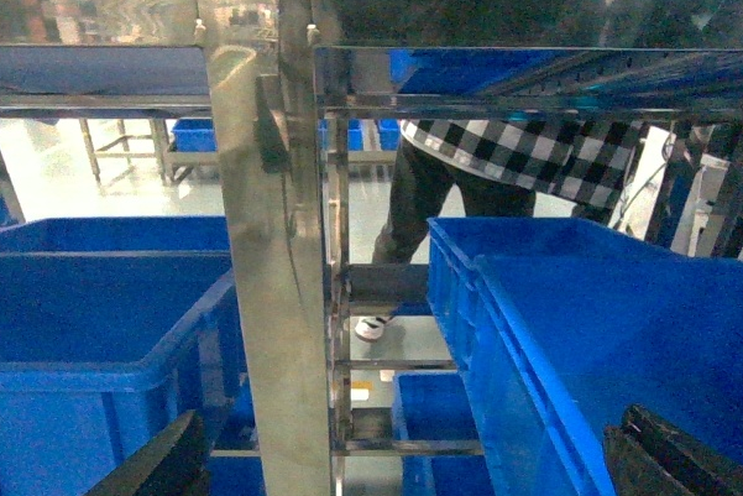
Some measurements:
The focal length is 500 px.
Operator question: is the blue box at pixel x=108, y=387 on the right of the gripper? No
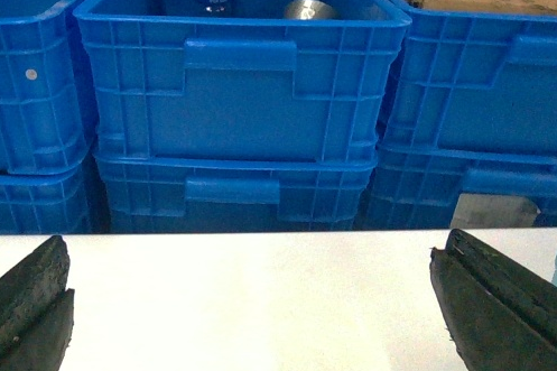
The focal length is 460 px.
Operator question: is the blue box at pixel x=258, y=85 on the right of the gripper? Yes
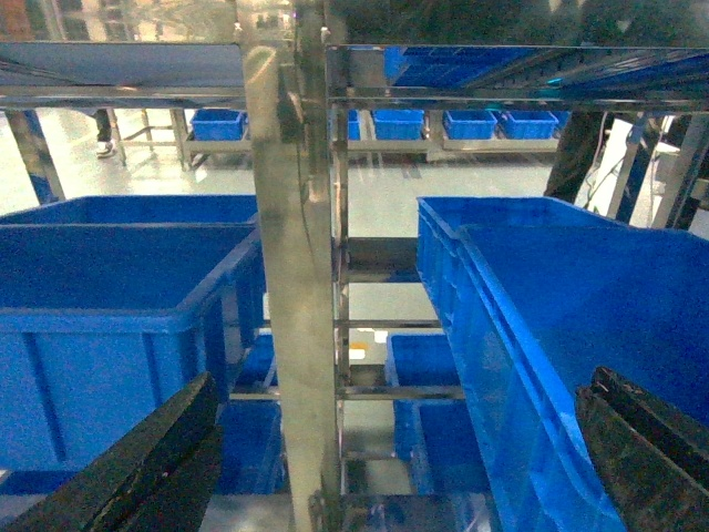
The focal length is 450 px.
Operator question: is the blue box at pixel x=112, y=321 on the right of the gripper? No
